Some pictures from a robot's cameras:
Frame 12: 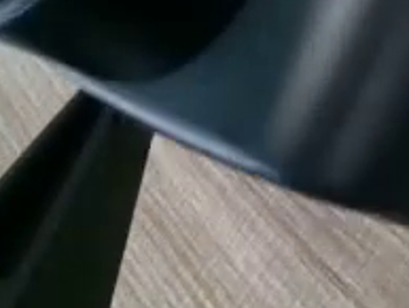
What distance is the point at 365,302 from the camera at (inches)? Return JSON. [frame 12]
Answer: {"answer_in": 7}
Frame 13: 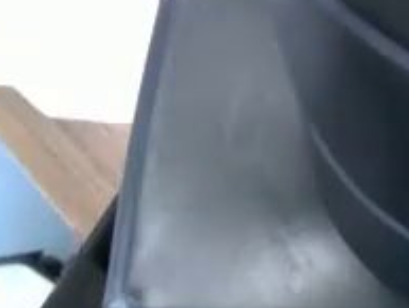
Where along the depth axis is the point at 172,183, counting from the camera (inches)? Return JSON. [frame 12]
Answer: {"answer_in": 9}
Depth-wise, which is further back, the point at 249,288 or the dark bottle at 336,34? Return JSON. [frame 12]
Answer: {"answer": "point at 249,288"}
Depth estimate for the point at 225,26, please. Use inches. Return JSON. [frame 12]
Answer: {"answer_in": 3}
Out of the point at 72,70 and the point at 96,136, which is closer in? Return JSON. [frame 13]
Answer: {"answer": "point at 72,70"}
